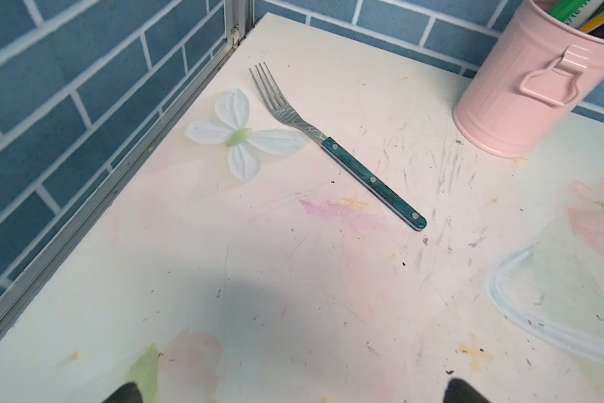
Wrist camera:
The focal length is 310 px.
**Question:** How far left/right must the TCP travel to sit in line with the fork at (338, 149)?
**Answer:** Right 2 inches.

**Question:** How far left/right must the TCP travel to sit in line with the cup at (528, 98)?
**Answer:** Right 9 inches.

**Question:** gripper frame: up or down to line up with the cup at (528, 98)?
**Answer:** Up.

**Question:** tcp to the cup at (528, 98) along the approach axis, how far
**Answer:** 9 inches.

